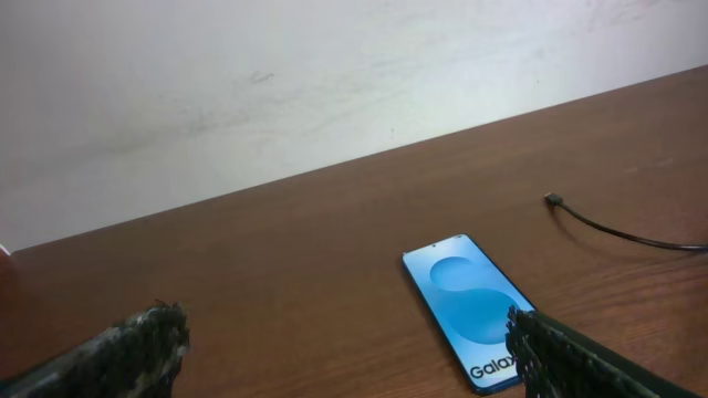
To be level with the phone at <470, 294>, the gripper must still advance 17 centimeters.
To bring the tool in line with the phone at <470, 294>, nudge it right.
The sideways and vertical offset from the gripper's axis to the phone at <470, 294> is 10 centimeters right and 14 centimeters down.
